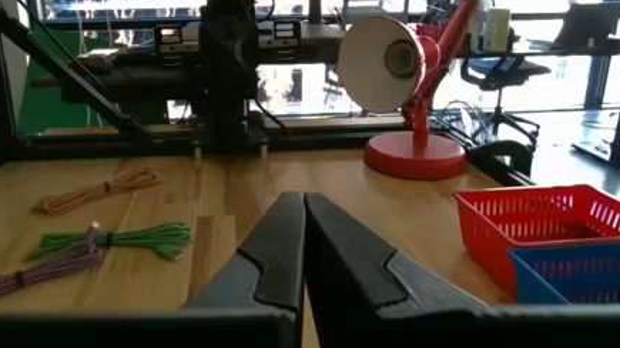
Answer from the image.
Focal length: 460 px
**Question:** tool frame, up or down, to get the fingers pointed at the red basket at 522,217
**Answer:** Down.

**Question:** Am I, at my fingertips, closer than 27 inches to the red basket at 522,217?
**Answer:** Yes.

